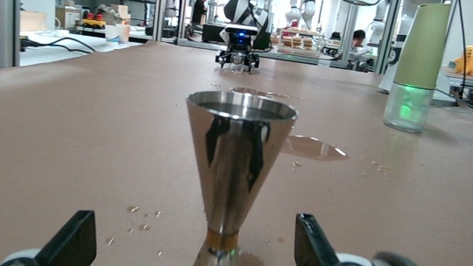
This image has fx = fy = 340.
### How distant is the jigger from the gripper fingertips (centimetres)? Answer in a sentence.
The Euclidean distance from the gripper fingertips to the jigger is 6.3 centimeters.

